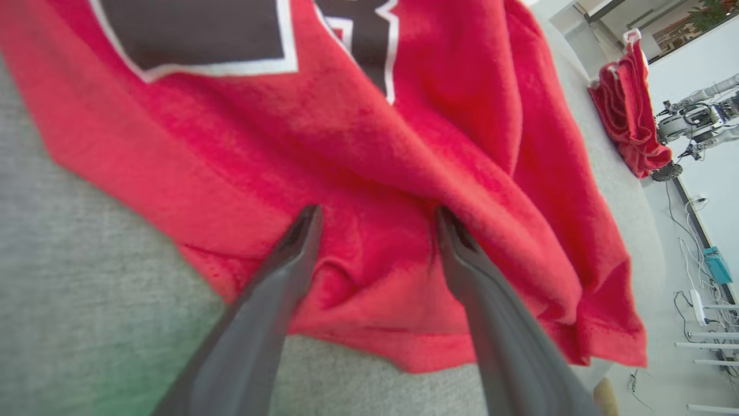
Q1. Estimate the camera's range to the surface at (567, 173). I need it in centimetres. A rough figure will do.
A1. 13 centimetres

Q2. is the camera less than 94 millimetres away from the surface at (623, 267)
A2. no

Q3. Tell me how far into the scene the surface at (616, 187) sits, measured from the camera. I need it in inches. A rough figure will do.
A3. 12 inches

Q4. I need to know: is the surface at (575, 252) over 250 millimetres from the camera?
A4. no

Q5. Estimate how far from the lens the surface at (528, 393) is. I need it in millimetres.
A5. 52 millimetres

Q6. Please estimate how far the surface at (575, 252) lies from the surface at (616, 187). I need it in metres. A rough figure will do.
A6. 0.24 metres

